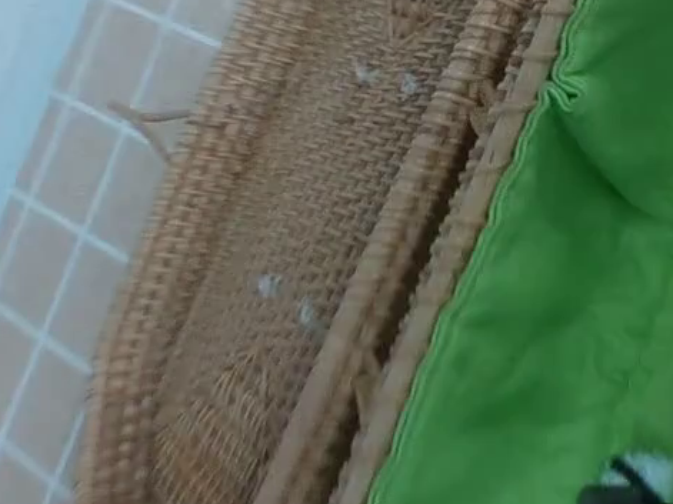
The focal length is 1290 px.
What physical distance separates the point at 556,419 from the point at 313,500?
68 millimetres

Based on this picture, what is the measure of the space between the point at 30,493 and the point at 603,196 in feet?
1.11

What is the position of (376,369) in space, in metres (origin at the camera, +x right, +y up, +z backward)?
(0.010, -0.030, -0.334)

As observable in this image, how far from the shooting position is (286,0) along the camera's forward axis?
0.49 meters

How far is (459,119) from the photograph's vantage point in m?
0.33

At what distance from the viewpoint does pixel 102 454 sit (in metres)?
0.47

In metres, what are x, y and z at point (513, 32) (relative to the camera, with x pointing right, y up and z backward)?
(0.046, 0.057, -0.331)

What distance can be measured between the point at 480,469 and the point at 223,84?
0.22 m

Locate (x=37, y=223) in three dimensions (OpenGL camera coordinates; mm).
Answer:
(-137, 13, -601)

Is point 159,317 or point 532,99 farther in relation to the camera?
point 159,317

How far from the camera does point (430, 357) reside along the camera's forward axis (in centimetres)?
30.3

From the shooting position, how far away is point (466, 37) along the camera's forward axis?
33.4 centimetres

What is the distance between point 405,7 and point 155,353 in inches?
6.26

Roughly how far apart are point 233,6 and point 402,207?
0.25 metres

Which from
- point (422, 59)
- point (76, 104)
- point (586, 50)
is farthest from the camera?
point (76, 104)

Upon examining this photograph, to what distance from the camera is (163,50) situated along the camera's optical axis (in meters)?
0.58

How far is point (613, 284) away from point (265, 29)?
20.4 cm

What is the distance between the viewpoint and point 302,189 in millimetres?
452

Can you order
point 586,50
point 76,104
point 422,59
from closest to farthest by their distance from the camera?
point 586,50 < point 422,59 < point 76,104

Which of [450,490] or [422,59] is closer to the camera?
[450,490]

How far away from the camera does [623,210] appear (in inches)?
12.79

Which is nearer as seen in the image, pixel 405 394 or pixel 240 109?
pixel 405 394

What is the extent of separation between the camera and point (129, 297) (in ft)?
1.61
